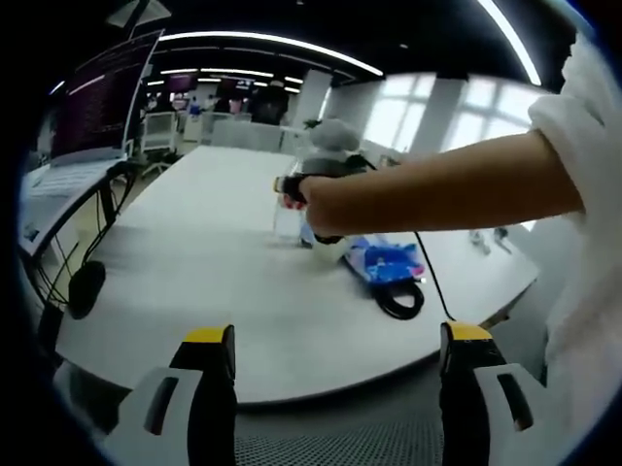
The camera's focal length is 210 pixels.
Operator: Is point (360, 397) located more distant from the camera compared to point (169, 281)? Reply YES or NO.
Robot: NO
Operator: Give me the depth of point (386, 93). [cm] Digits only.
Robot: 360.4
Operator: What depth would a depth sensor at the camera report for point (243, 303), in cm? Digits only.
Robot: 25.5
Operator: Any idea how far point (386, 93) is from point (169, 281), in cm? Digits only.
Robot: 491.4
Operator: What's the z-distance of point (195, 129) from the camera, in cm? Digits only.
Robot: 357.9
